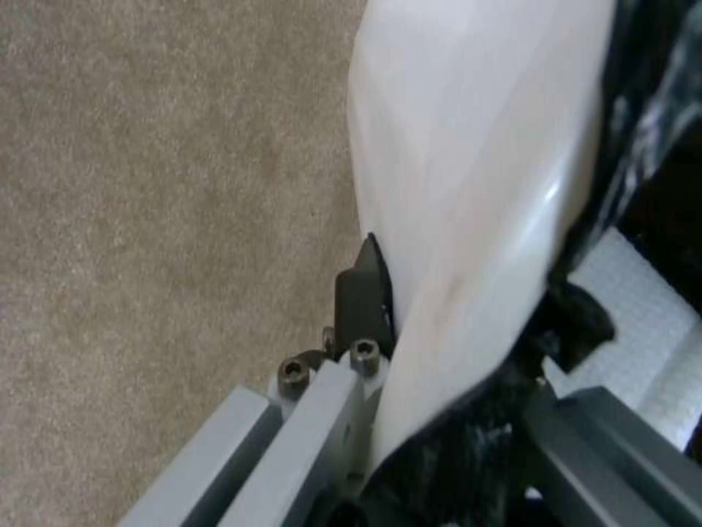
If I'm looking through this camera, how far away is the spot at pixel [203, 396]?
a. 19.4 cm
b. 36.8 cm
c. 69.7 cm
b
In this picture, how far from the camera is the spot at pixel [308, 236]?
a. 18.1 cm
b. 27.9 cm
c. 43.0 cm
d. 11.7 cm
c
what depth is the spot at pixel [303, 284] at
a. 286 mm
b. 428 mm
b
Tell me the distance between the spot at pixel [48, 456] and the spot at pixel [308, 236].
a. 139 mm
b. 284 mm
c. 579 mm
b
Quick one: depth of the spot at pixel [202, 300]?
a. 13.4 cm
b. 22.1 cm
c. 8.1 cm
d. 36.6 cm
d
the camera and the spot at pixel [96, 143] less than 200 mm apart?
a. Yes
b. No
b
